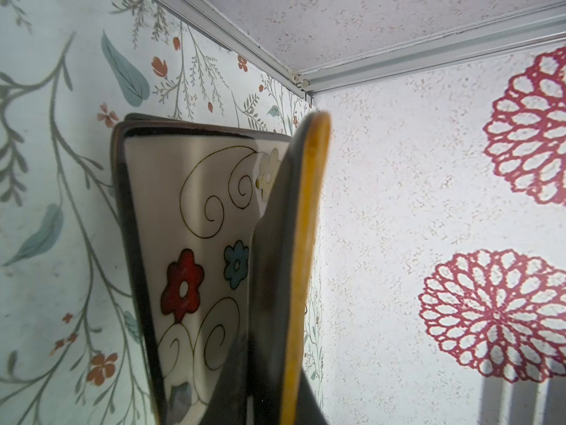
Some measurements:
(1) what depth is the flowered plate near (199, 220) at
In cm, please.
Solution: 14.5 cm
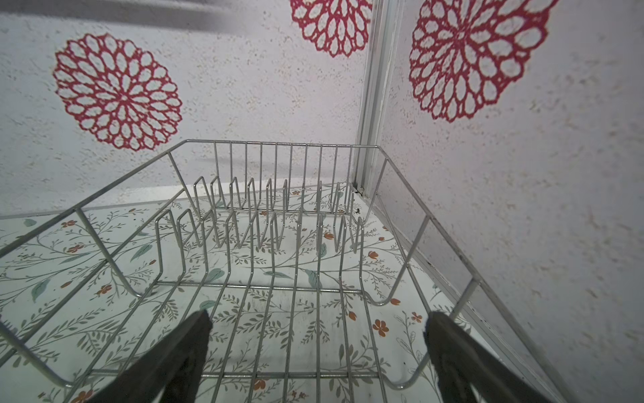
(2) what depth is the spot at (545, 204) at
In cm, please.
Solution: 23.9 cm
